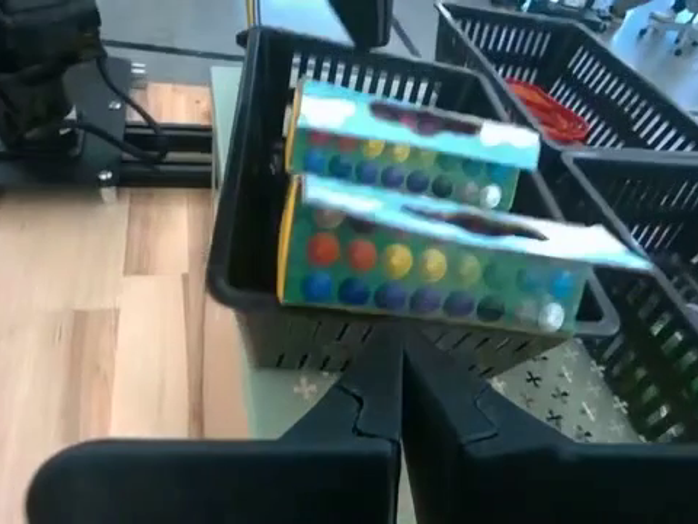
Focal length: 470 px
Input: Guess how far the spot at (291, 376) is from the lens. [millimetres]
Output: Roughly 153 millimetres.
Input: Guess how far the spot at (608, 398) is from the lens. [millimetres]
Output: Roughly 177 millimetres.
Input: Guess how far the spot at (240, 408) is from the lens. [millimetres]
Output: Roughly 302 millimetres.
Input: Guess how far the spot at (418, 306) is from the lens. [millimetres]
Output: Roughly 109 millimetres.
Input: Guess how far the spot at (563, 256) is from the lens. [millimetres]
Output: Roughly 103 millimetres.
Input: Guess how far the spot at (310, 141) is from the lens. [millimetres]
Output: Roughly 137 millimetres.
